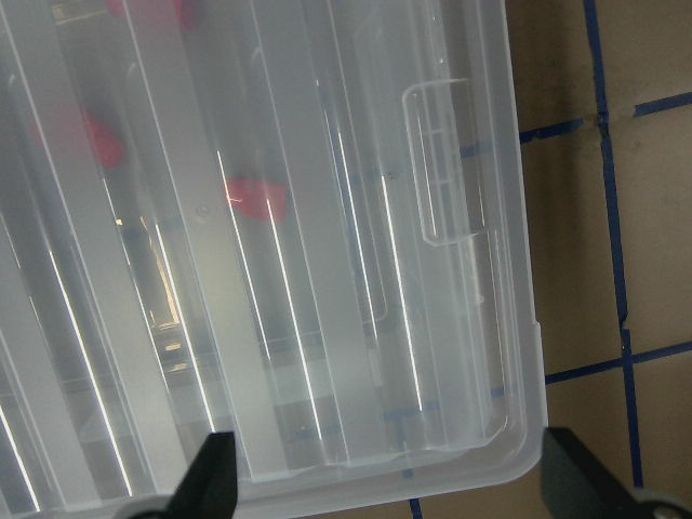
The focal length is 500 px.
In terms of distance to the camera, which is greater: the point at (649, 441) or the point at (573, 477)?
The point at (649, 441).
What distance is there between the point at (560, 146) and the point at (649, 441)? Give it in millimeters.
325 mm.
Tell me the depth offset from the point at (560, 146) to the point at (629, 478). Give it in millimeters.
84 mm.
